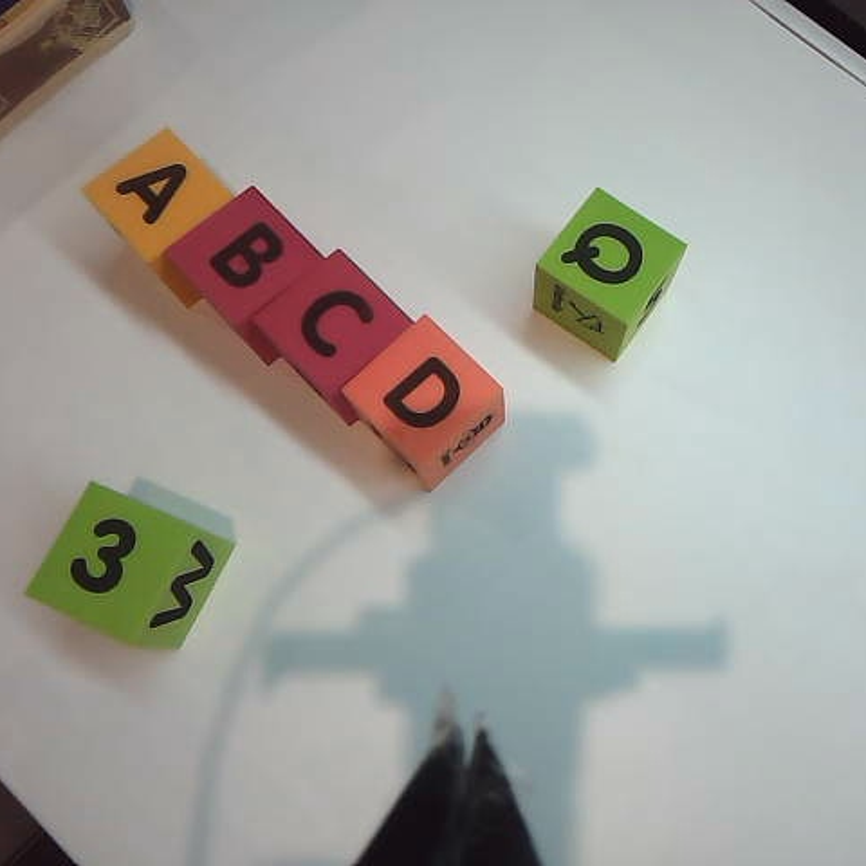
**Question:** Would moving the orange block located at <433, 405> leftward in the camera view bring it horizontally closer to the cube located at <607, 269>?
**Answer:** no

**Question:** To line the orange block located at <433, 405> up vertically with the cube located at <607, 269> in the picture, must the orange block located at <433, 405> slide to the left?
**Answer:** no

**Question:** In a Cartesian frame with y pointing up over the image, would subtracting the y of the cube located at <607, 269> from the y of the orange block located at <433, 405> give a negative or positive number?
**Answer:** negative

